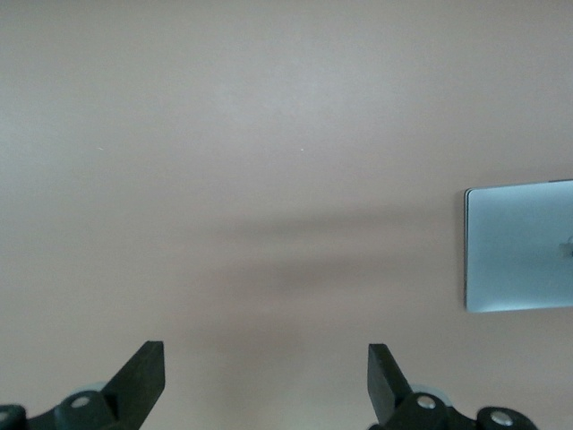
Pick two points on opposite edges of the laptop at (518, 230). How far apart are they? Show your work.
Actual size ≈ 20.9 cm
Edge pixels: (518, 184), (518, 309)
Size in the image = 309 - 184 = 125 px
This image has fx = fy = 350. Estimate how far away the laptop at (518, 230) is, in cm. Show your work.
Distance = focal length · actual size / size in the image = 350 · 20.9 / 125 = 58.5 cm
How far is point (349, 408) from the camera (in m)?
0.63
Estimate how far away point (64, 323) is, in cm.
62.5
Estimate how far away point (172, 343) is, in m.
0.62
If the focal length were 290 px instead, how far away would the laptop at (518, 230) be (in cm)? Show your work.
Distance = focal length · actual size / size in the image = 290 · 20.9 / 125 = 48.5 cm
